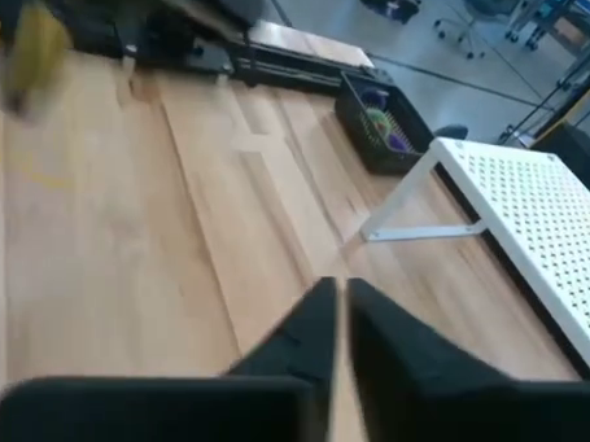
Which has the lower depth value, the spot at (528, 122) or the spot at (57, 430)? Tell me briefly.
The nearer one is the spot at (57, 430).
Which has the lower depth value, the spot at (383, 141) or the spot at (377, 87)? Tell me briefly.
The nearer one is the spot at (383, 141).
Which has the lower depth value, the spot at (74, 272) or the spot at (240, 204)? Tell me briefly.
The nearer one is the spot at (74, 272).
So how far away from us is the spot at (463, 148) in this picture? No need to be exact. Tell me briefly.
370 mm from the camera.
